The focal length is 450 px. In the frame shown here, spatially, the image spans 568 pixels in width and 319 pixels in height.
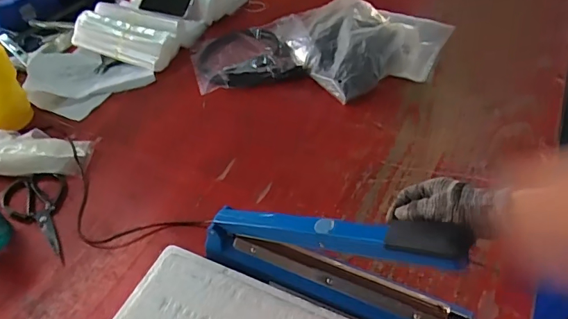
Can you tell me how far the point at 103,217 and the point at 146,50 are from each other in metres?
0.482

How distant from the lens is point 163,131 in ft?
3.132

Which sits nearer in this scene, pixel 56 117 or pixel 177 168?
pixel 177 168

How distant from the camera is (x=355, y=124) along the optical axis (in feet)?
3.093

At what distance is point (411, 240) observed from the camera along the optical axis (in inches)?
19.04

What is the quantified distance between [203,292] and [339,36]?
0.682 metres

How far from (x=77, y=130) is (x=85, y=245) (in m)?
0.302

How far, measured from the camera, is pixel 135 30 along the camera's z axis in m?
1.144

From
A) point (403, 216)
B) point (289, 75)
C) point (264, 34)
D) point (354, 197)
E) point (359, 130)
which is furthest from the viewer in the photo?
point (264, 34)

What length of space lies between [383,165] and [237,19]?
642 millimetres

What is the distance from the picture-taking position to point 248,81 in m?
1.062

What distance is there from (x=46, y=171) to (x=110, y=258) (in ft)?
0.834

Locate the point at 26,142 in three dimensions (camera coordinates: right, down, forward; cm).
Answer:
(-50.3, -3.3, 87.9)

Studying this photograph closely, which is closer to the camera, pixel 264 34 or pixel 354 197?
pixel 354 197

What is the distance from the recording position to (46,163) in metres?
0.864

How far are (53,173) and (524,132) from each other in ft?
2.945

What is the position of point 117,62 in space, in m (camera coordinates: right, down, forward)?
(-0.415, -0.243, 1.135)

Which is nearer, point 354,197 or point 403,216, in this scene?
point 403,216

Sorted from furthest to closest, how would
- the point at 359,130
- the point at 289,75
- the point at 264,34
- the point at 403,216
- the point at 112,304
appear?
the point at 264,34 → the point at 289,75 → the point at 359,130 → the point at 112,304 → the point at 403,216

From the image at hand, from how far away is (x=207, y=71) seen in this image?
108.1 cm

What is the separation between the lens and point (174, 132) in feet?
3.125

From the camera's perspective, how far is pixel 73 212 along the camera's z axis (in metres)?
0.815

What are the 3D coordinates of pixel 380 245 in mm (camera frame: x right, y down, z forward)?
(111, 100, 522)
